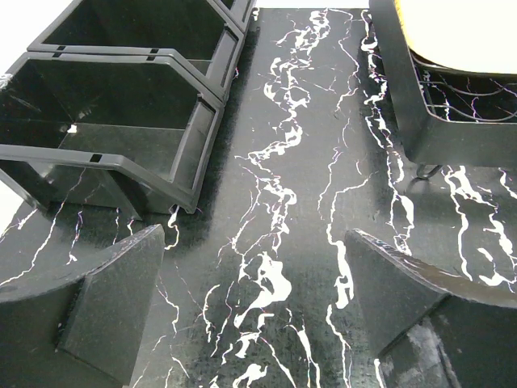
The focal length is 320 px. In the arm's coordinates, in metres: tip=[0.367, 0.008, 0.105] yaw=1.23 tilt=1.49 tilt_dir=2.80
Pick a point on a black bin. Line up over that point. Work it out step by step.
Black bin: pixel (111, 131)
Going straight down, the gripper lands at: (264, 301)
Offset right in the image: about -0.159 m
Offset up in the image: about 0.177 m
Image right, in the arm's axes = (cos(yaw), sin(yaw)) = (cos(1.23), sin(1.23)) = (0.334, 0.942)
Image up, in the arm's axes = (-sin(yaw), cos(yaw)) = (-0.942, 0.334)
Move = offset right * image right + offset up * image up = -0.159 * (0.334, 0.942) + 0.177 * (-0.942, 0.334) = (-0.220, -0.091) m
New position = tip + move = (0.367, 0.008) + (-0.220, -0.091) = (0.147, -0.083) m
Length of the move = sqrt((-0.220)^2 + (-0.091)^2) = 0.238 m
Lined up before moving (within 0.02 m)? 0.238 >= 0.02, so no
